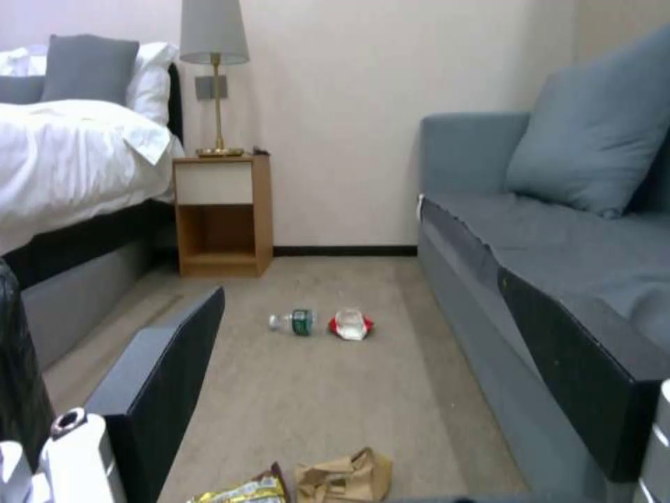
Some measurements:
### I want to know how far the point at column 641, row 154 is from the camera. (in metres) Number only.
1.012

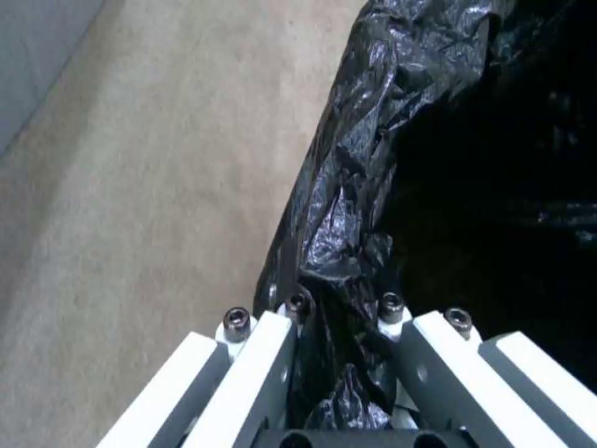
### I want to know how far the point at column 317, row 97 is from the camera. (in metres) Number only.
0.633

